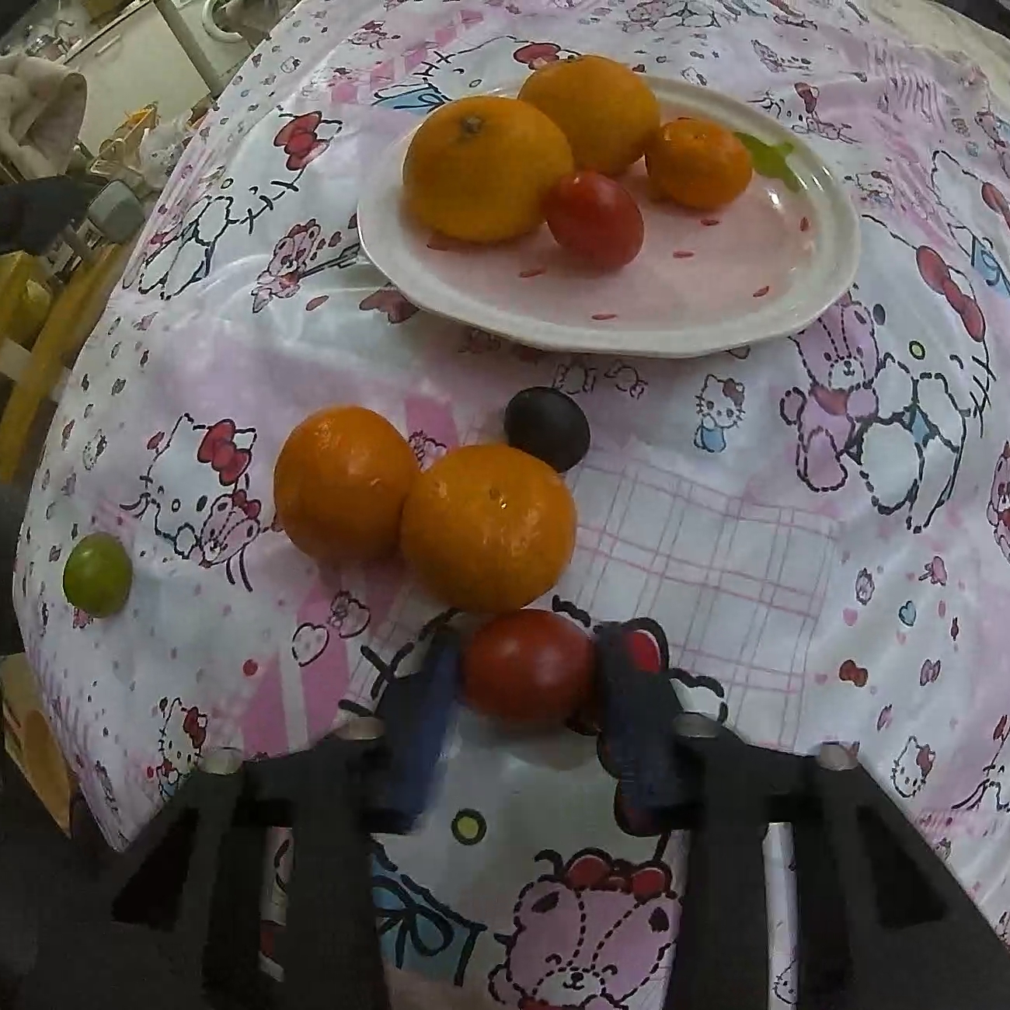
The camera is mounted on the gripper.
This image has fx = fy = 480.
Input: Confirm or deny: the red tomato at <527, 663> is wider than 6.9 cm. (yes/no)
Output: No.
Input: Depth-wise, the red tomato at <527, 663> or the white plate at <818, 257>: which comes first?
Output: The red tomato.
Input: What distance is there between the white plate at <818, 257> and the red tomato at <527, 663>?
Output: 16.5 cm.
